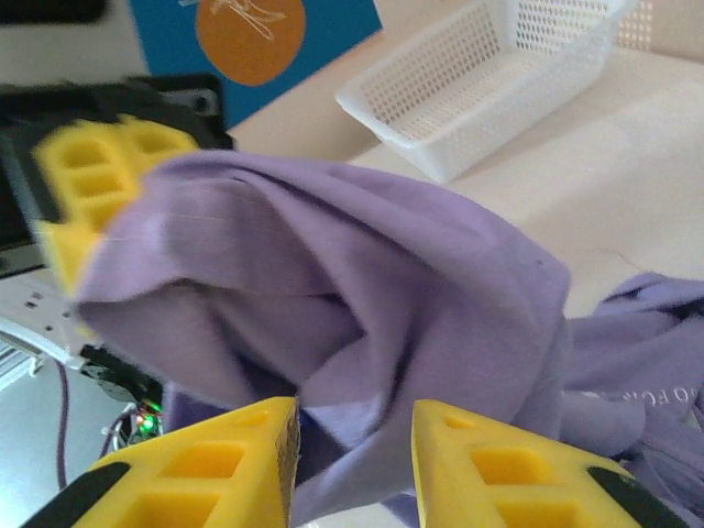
I'd like the distance from the camera to the spot at (594, 376). Use inches.

12.4 inches

The t-shirt at (363, 276) vs the basket at (484, 77): is the first one farther from the camera?

no

What's the as-the-crow-flies distance from the t-shirt at (363, 276) to the basket at (484, 77)? Use inches.

28.6 inches

Say how far the spot at (429, 468) is from the spot at (204, 382). Use inches.

2.2 inches

How much distance separates the camera from the spot at (212, 370)? Use inches.

4.0 inches

